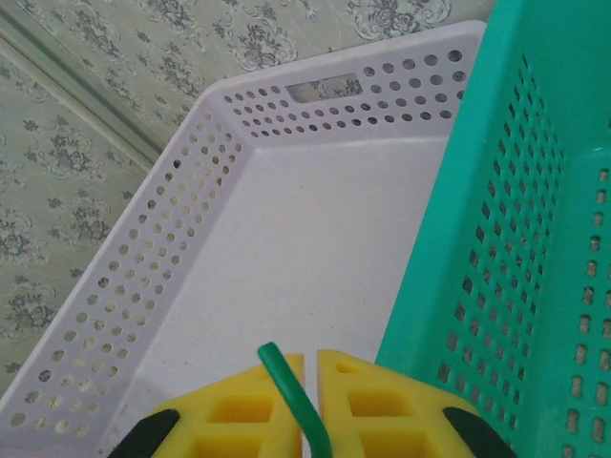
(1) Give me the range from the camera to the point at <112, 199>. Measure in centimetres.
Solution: Around 47.7cm.
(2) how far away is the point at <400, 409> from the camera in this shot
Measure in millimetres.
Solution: The depth is 67mm.
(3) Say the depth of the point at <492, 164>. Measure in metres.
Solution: Its depth is about 0.146m.
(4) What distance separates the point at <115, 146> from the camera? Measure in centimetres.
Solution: Around 47.6cm.
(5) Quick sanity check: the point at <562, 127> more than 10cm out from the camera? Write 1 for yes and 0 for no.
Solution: 1
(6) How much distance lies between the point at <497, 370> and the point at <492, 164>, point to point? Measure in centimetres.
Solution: Best guess: 8.3cm.
